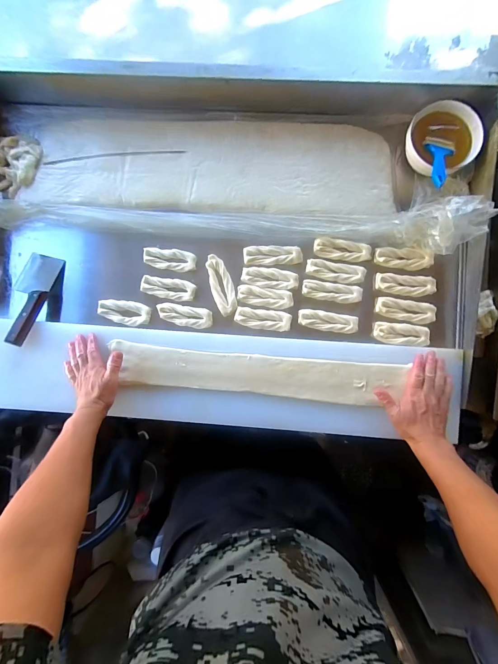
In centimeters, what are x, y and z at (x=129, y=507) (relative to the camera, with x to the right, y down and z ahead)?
(-28.6, 41.7, 72.2)

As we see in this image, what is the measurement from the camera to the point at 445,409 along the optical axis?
1.773 ft

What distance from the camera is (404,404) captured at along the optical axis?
54.5 cm

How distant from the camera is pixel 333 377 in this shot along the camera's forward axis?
581 millimetres

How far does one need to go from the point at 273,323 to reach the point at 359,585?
405 mm

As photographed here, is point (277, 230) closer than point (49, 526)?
No

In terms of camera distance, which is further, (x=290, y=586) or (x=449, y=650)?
(x=449, y=650)

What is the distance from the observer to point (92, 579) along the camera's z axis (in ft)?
3.19

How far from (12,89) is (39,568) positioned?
83.5 cm

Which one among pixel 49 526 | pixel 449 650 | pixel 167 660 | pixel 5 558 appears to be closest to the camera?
pixel 167 660

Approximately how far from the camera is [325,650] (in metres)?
0.26

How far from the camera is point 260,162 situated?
1.920 feet

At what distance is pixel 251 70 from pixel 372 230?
350mm

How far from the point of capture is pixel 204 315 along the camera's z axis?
0.60 metres

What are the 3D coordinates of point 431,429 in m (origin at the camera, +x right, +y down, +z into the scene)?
(0.312, 0.167, 0.517)

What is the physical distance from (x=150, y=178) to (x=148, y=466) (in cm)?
98.0

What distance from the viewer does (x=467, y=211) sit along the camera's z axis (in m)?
0.50

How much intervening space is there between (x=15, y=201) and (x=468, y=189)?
2.905ft

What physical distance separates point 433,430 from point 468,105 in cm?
56.6

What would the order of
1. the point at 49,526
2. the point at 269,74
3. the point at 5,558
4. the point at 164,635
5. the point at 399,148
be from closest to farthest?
the point at 164,635 → the point at 5,558 → the point at 49,526 → the point at 269,74 → the point at 399,148

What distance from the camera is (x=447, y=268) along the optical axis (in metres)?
0.63

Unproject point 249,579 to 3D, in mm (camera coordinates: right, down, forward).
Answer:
(1, 238, 291)

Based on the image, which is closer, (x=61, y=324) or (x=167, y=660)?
(x=167, y=660)
